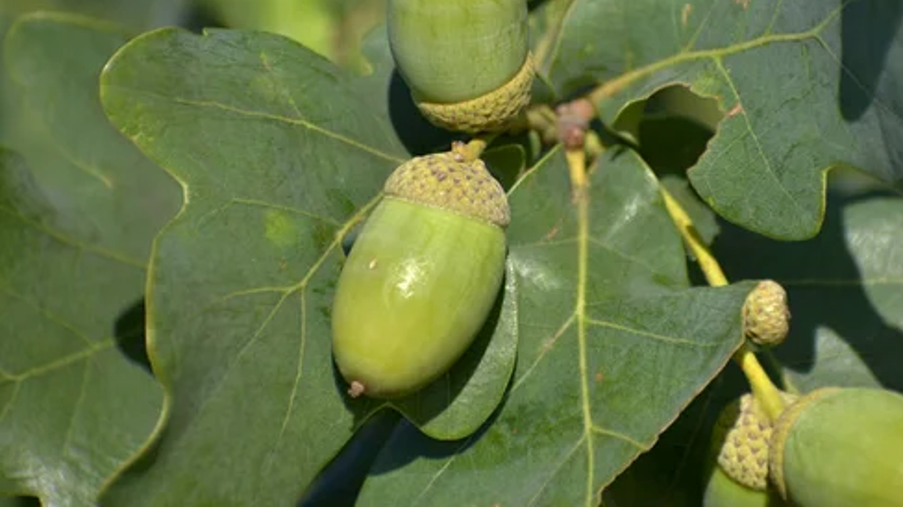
The estimated depth of the dark green leaf seen at (789, 41) from the camera is 22.5 centimeters.
At its longest, the acorn cap seen at (452, 185) measures roughly 1.3 centimeters.
From where the picture was taken, the acorn cap seen at (452, 185) is about 22.3 centimeters away.
